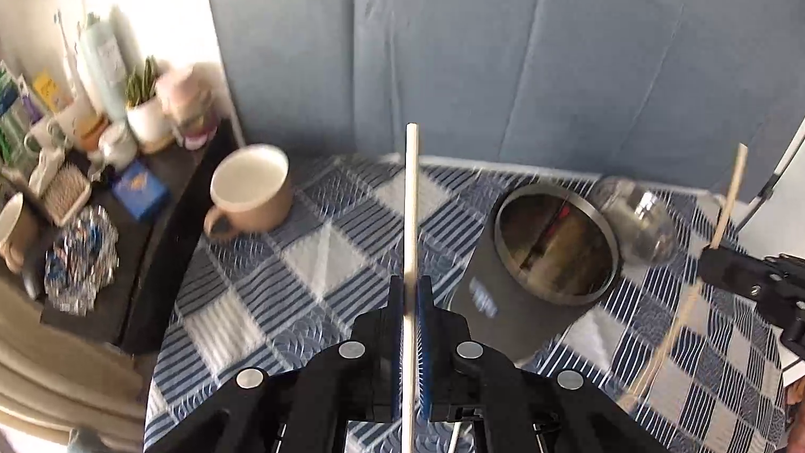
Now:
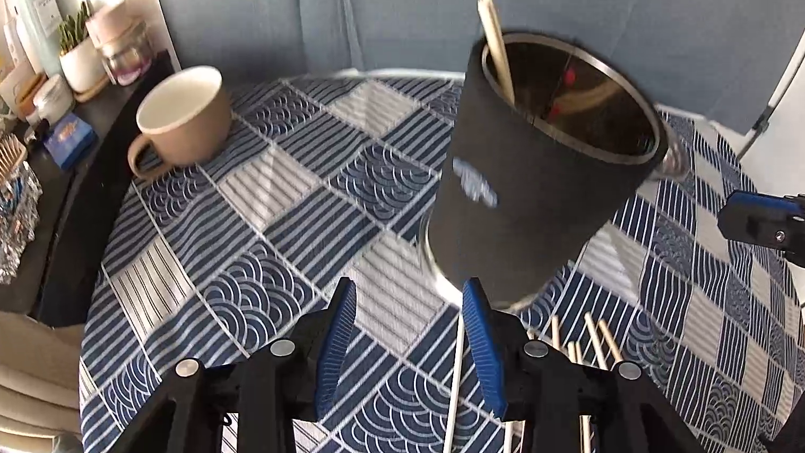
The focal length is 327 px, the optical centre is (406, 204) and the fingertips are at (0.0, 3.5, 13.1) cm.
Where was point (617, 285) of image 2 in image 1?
[593, 356]
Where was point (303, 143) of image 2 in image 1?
[355, 223]
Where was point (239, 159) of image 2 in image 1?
[300, 232]
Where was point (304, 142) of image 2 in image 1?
[355, 222]
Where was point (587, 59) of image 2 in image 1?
[577, 203]
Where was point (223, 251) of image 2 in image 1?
[288, 310]
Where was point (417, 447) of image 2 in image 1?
out of view
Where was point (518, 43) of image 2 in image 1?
[527, 196]
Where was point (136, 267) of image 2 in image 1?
[208, 313]
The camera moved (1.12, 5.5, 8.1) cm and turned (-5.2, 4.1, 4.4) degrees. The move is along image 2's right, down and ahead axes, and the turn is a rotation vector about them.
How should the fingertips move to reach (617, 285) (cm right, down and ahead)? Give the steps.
Same point in image 1: (593, 356)
Lens distortion: too large to triangulate
Estimated depth ≈ 24.6 cm
Right of the camera ≈ 19.3 cm
Down from the camera ≈ 7.4 cm
From the fingertips = (right, down, depth) − fingertips = (19.3, 7.4, 24.6) − (0.0, 3.5, 13.1) = (19.3, 3.9, 11.5) cm
Would the fingertips close on that exact spot? no
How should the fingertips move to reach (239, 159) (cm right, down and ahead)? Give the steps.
Same point in image 1: (300, 232)
Lens distortion: too large to triangulate
Estimated depth ≈ 29.3 cm
Right of the camera ≈ -16.7 cm
Down from the camera ≈ -4.5 cm
From the fingertips = (right, down, depth) − fingertips = (-16.7, -4.5, 29.3) − (0.0, 3.5, 13.1) = (-16.7, -8.0, 16.2) cm
Would the fingertips close on that exact spot? no
